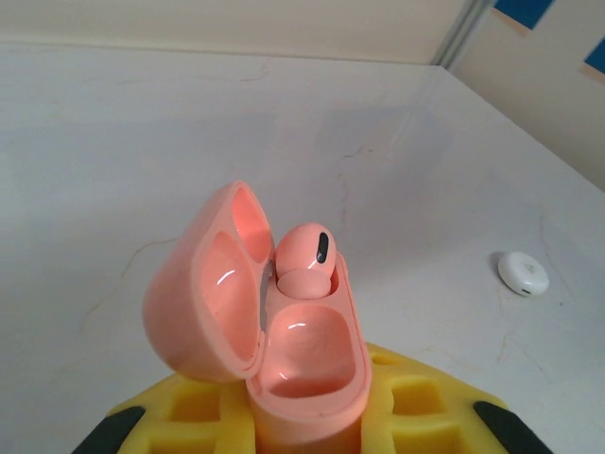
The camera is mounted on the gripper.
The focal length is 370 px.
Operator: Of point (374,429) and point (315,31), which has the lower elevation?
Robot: point (315,31)
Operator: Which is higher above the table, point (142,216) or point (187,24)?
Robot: point (187,24)
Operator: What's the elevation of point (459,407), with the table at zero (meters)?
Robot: 0.174
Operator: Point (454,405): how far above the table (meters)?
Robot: 0.174
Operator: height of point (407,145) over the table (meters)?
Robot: 0.000
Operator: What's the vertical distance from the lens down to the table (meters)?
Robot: 0.229
